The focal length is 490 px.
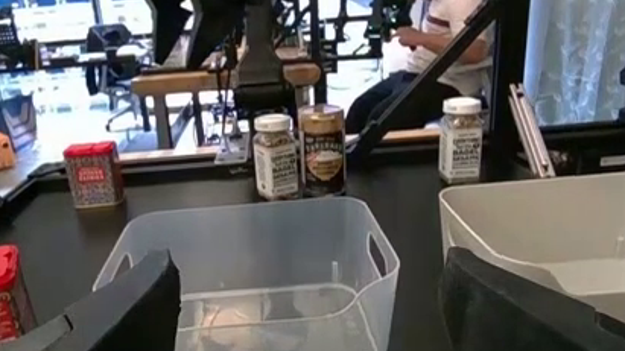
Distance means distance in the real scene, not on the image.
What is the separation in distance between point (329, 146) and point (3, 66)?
110.29 inches

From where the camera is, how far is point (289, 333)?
12.76 inches

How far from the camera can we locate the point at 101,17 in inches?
132.53

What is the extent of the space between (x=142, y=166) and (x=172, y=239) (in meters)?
0.396

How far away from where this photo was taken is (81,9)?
130.87 inches

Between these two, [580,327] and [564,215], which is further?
[564,215]

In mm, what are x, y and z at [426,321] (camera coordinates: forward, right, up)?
(404, 90, -118)

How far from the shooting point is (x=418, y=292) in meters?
0.445

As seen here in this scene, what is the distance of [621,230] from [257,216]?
0.336 m

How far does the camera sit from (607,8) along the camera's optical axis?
2542 mm

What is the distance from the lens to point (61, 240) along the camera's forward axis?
0.561 meters

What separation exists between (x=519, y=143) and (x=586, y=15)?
7.442ft

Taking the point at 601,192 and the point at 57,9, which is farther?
the point at 57,9

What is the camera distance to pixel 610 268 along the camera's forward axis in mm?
470

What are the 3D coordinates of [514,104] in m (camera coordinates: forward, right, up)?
(0.720, 0.278, 0.098)

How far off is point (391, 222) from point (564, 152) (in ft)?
1.119

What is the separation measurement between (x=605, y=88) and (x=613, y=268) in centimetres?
248.6

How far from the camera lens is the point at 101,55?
286.1 cm

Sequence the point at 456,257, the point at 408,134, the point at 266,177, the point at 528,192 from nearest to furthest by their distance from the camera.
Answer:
the point at 456,257 → the point at 528,192 → the point at 266,177 → the point at 408,134

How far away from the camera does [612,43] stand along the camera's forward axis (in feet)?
8.374

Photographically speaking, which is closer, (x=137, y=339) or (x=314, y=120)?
(x=137, y=339)

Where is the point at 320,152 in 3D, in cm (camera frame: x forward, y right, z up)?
(66.0, 0.8, 2.9)

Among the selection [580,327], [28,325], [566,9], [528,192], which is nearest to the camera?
[580,327]
